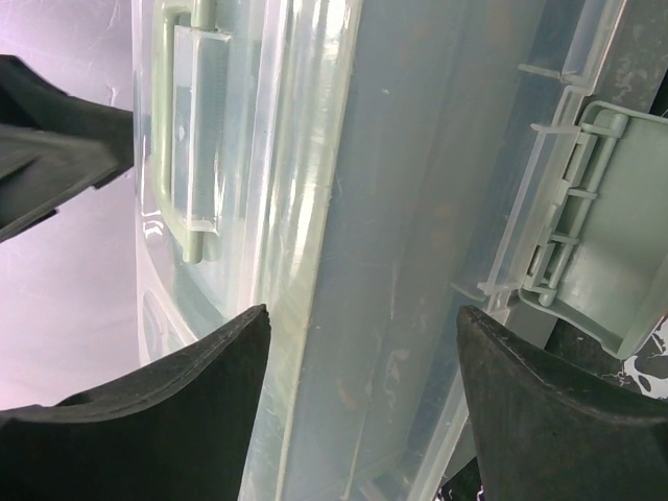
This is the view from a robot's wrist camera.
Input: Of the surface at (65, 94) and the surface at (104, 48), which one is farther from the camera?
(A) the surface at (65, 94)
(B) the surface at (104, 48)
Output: B
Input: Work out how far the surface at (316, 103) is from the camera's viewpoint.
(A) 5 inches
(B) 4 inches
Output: A
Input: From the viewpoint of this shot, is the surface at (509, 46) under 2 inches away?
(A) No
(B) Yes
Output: A
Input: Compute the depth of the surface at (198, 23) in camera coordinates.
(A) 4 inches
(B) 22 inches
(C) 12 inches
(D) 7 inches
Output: D
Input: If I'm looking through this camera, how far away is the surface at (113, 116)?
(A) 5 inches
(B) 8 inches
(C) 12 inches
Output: C
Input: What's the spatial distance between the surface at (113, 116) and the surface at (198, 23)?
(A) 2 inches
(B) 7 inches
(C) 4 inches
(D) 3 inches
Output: B
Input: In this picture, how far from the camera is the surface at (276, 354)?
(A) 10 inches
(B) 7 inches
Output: B
